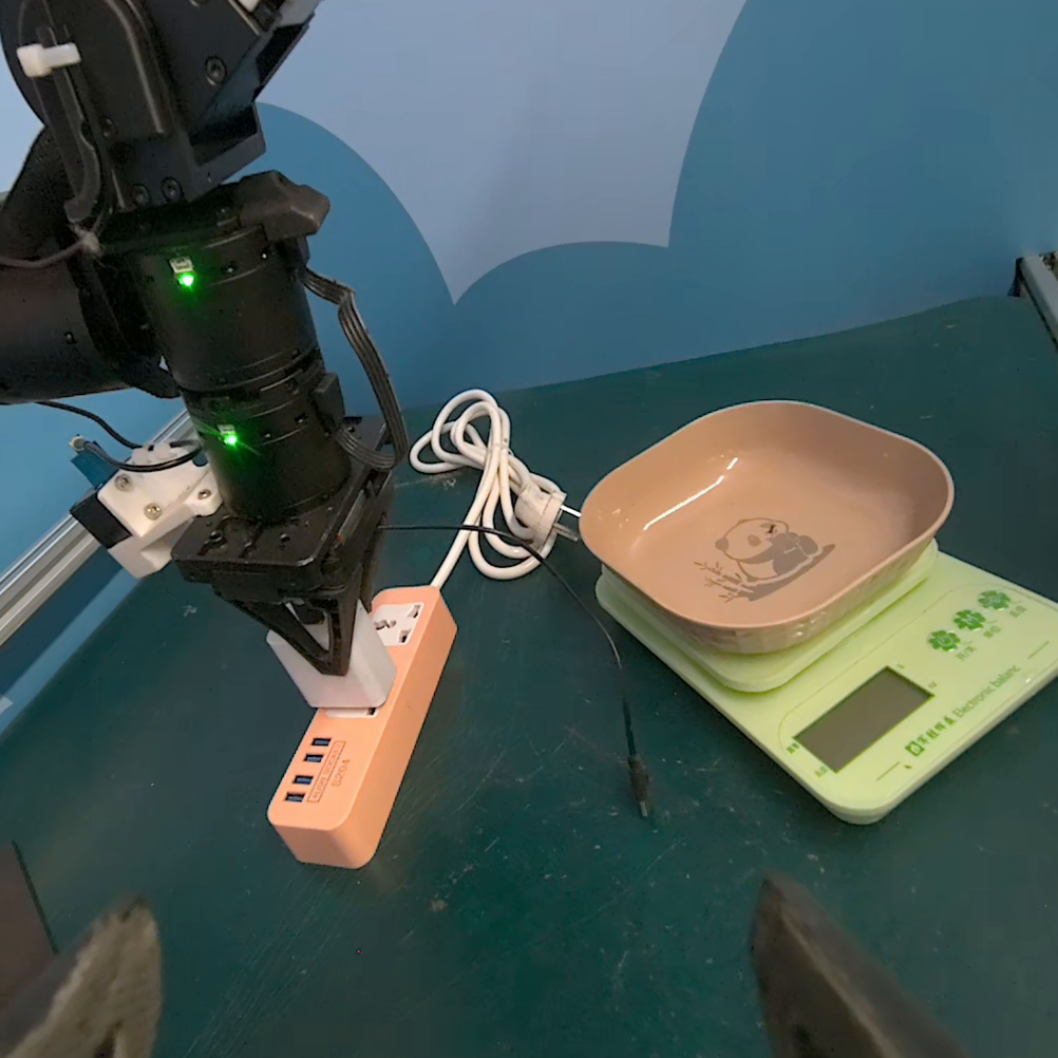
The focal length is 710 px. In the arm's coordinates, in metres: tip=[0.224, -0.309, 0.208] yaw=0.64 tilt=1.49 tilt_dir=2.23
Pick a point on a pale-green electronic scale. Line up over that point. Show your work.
Pale-green electronic scale: at (909, 683)
Going straight down, the gripper lands: below the image
Offset right in the image ≈ 0.134 m
Offset up in the image ≈ 0.153 m
Image right, in the arm's axes = (cos(yaw), sin(yaw)) = (cos(0.64), sin(0.64)) = (0.802, 0.597)
Image up, in the arm's axes = (-sin(yaw), cos(yaw)) = (-0.597, 0.802)
Move = offset right × image right + offset up × image up = 0.134 × (0.802, 0.597) + 0.153 × (-0.597, 0.802) = (0.016, 0.203) m
Target = tip + move = (0.224, -0.309) + (0.016, 0.203) = (0.240, -0.106) m
Length of the move = √(0.016² + 0.203²) = 0.204 m
Lined up before moving (within 0.02 m)? 0.204 ≥ 0.02, so no
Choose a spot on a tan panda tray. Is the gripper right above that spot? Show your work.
Tan panda tray: at (767, 518)
Going straight down, the gripper lands: below the image
Offset right in the image ≈ 0.115 m
Offset up in the image ≈ 0.245 m
Image right, in the arm's axes = (cos(yaw), sin(yaw)) = (cos(0.64), sin(0.64)) = (0.802, 0.597)
Image up, in the arm's axes = (-sin(yaw), cos(yaw)) = (-0.597, 0.802)
Move = offset right × image right + offset up × image up = 0.115 × (0.802, 0.597) + 0.245 × (-0.597, 0.802) = (-0.054, 0.265) m
Target = tip + move = (0.224, -0.309) + (-0.054, 0.265) = (0.170, -0.044) m
Length of the move = √((-0.054)² + 0.265²) = 0.270 m
Lined up (within 0.02 m)? 0.270 ≥ 0.02, so no
